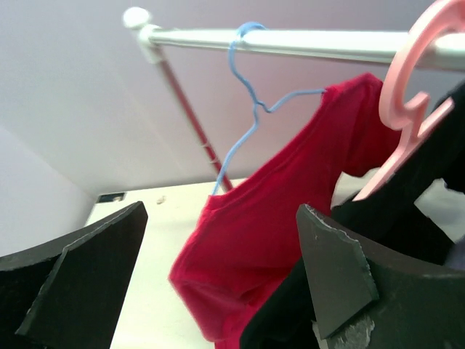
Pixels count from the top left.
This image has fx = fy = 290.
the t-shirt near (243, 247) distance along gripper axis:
8.6 cm
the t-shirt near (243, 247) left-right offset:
1.9 cm to the right
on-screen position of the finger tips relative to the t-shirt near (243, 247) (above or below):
above
